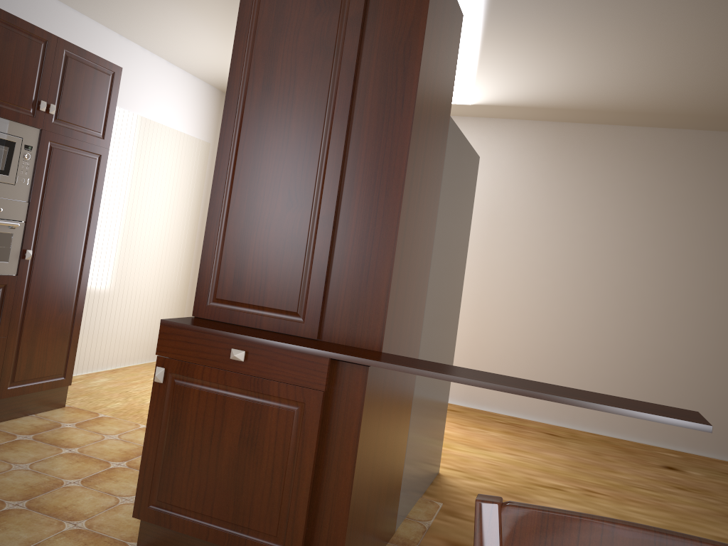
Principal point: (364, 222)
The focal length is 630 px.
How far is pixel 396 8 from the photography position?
219cm

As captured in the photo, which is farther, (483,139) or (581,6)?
(483,139)

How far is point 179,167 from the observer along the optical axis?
534cm

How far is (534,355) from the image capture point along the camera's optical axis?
5128 mm

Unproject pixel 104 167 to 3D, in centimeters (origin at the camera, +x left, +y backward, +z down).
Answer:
(153, -371, -33)

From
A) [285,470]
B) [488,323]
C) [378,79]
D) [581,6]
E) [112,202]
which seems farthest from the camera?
[488,323]

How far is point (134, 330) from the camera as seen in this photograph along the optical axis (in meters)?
5.02

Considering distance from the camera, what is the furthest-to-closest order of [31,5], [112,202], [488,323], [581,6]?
[488,323] → [112,202] → [31,5] → [581,6]

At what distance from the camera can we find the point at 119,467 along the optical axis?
2.87 m

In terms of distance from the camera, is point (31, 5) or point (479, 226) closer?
point (31, 5)

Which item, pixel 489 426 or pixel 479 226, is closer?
pixel 489 426

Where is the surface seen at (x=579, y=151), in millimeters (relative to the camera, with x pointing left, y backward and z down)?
(-1770, -5174, -590)

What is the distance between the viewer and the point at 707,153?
16.0 feet

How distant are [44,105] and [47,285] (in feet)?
3.16

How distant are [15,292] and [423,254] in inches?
84.9

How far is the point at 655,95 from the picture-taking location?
422 centimetres

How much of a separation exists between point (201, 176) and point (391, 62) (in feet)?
12.5

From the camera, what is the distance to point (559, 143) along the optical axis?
523 cm

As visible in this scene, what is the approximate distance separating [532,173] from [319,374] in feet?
12.4

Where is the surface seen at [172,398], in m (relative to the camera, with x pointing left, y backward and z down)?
(0.64, -2.11, 0.59)

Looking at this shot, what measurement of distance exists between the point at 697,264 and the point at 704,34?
226cm

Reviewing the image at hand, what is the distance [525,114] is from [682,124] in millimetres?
1167

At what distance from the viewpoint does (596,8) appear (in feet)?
9.94
